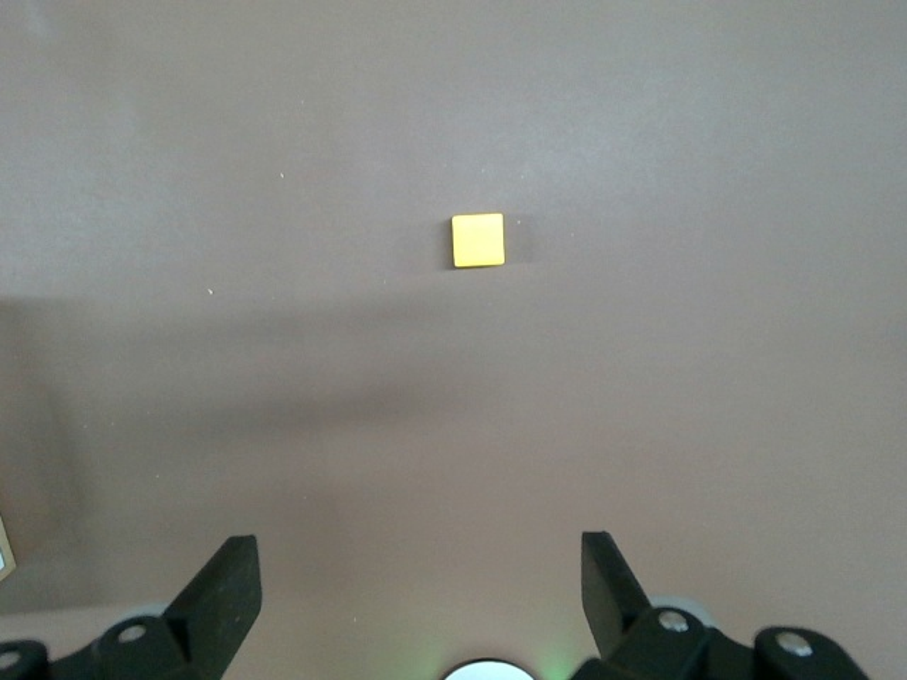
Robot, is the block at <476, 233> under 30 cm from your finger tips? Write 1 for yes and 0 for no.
0

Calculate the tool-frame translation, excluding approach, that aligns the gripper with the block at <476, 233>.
right 3.4 cm; up 12.3 cm

